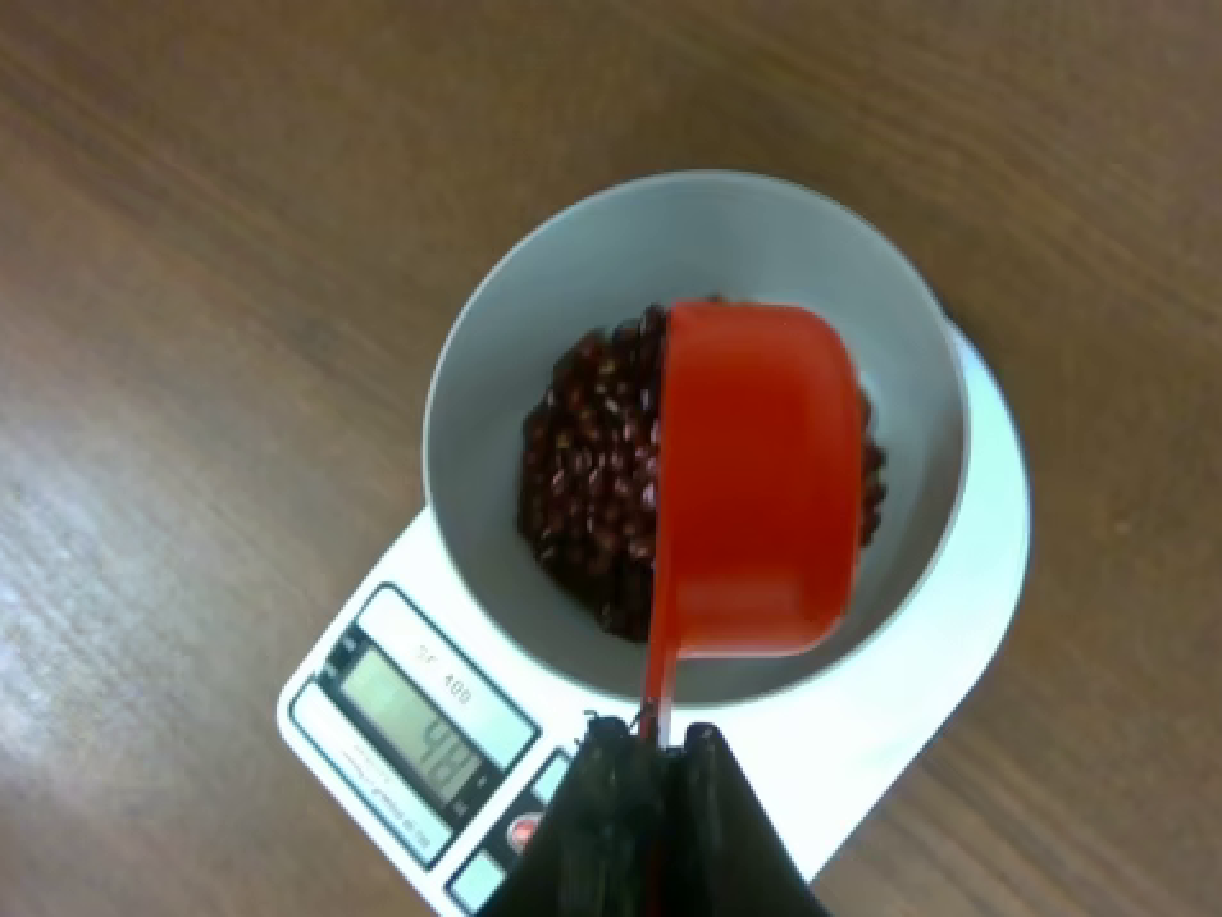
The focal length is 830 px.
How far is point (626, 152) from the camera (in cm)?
29.6
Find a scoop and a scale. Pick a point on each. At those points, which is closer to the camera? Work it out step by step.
Scoop: pixel (759, 388), depth ≈ 12.9 cm
Scale: pixel (429, 721), depth ≈ 24.6 cm
Depths: 12.9 < 24.6
Answer: scoop
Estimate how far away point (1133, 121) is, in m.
0.266
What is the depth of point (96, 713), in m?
0.287
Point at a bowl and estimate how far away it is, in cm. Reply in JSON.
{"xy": [708, 231], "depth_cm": 20.5}
